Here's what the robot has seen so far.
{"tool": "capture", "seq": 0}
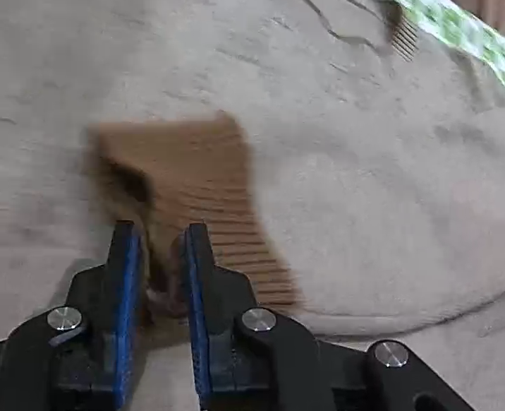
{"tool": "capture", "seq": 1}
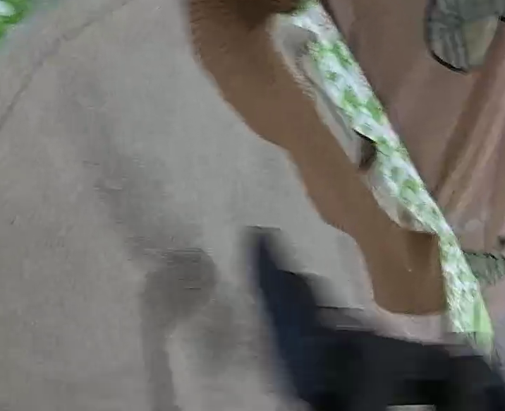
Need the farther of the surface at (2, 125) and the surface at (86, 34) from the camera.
My answer is the surface at (86, 34).

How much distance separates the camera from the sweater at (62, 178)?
Around 108 millimetres.

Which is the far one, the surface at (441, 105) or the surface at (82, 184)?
My answer is the surface at (441, 105).

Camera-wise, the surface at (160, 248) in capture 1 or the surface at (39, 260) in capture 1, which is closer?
Going with the surface at (39, 260) in capture 1.

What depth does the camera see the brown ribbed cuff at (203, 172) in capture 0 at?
Roughly 161 millimetres.

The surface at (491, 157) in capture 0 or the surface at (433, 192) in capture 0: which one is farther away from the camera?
The surface at (491, 157) in capture 0 is deeper.

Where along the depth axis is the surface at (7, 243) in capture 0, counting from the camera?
118 millimetres.

